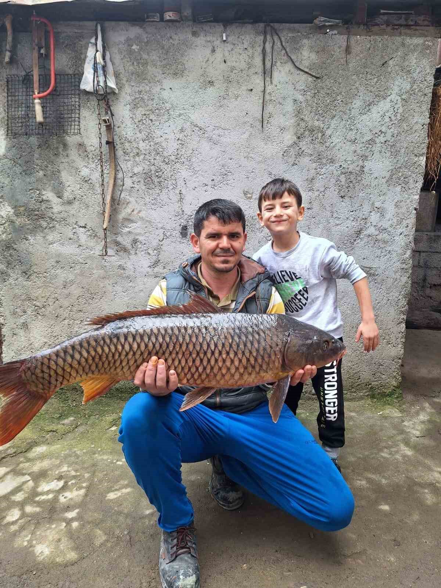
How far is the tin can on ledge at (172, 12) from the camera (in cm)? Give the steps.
Edge pixels: (172, 0), (172, 21)
Actual span ≈ 17.9 cm
Span in pixels = 21 - 0 = 21 px
Focal length ≈ 410 px
Depth = focal length · actual span / span in pixels = 410 · 17.9 / 21 = 349.5 cm
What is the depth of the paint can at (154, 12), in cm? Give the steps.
Edge pixels: (153, 0), (153, 22)
Actual span ≈ 18.3 cm
Span in pixels = 22 - 0 = 22 px
Depth = focal length · actual span / span in pixels = 410 · 18.3 / 22 = 341.0 cm
